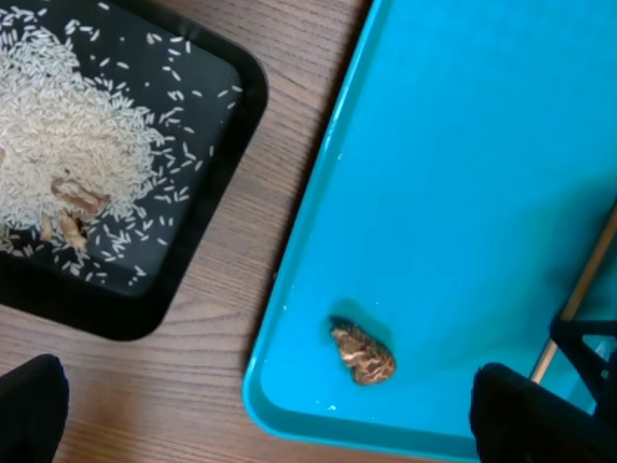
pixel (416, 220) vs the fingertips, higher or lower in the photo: Higher.
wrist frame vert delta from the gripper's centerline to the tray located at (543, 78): Up by 1.2 centimeters.
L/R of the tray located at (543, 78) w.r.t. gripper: Right.
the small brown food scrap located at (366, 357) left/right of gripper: Right.
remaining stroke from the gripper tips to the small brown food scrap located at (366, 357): 18.2 centimeters.
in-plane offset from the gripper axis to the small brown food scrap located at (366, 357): Right by 6.6 centimeters / down by 16.4 centimeters.
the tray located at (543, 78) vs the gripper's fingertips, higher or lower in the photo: Higher.
